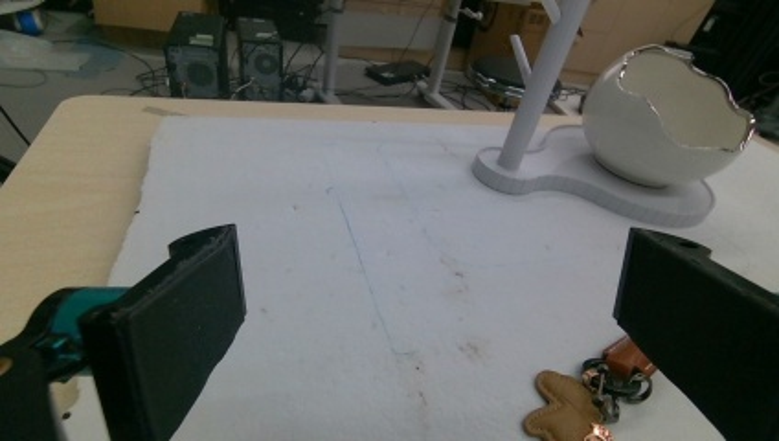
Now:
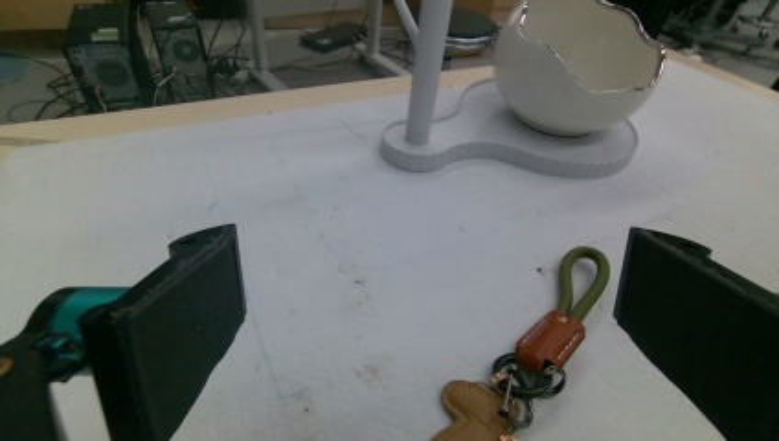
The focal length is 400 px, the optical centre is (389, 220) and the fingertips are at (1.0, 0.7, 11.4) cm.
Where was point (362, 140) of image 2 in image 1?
[455, 158]
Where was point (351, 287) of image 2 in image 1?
[452, 277]
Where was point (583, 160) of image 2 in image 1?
[661, 209]
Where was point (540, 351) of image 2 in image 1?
[629, 359]
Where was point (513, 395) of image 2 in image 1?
[605, 391]
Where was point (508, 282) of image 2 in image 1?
[591, 299]
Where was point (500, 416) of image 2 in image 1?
[593, 405]
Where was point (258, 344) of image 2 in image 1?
[373, 307]
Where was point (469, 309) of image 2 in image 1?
[557, 315]
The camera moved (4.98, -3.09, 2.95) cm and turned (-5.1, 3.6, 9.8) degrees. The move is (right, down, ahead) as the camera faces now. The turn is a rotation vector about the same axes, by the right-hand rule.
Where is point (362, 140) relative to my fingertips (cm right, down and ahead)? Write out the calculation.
Match in image 1: (455, 158)
Lens distortion: small
With the camera's turn undone = (455, 158) rotated by (5.1, -3.6, -9.8) degrees = (416, 113)
Shift in x = 416 − 362 = 54 px
Pixels from centre = 416 − 389 = 27 px
Depth = (focal length × move right − pixels from centre × move ahead) ÷ shift = (400 × 4.98 − 27 × 2.95) ÷ 54 = (1992 − 79.65) ÷ 54 = 1912.35 ÷ 54 = 35.4 cm
Right of the camera = (x − centre x) × depth ÷ focal length = (362 − 389) × 35.4 ÷ 400 = -2.4 cm
Down from the camera = (y − centre y) × depth ÷ focal length = (140 − 220) × 35.4 ÷ 400 = -7.1 cm
From the fingertips = (right, down, depth) − fingertips = (-2.4, -7.1, 35.4) − (1.0, 0.7, 11.4) = (-3.4, -7.8, 24.0) cm
Between the fingers? no
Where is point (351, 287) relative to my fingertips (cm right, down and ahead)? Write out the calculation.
Match in image 1: (452, 277)
Lens distortion: small
With the camera's turn undone = (452, 277) rotated by (5.1, -3.6, -9.8) degrees = (432, 232)
Shift in x = 432 − 351 = 81 px
Pixels from centre = 432 − 389 = 43 px
Depth = (focal length × move right − pixels from centre × move ahead) ÷ shift = (400 × 4.98 − 43 × 2.95) ÷ 81 = (1992 − 126.85) ÷ 81 = 1865.15 ÷ 81 = 23.0 cm
Right of the camera = (x − centre x) × depth ÷ focal length = (351 − 389) × 23.0 ÷ 400 = -2.2 cm
Down from the camera = (y − centre y) × depth ÷ focal length = (287 − 220) × 23.0 ÷ 400 = 3.9 cm
From the fingertips = (right, down, depth) − fingertips = (-2.2, 3.9, 23.0) − (1.0, 0.7, 11.4) = (-3.2, 3.2, 11.6) cm
Between the fingers? no
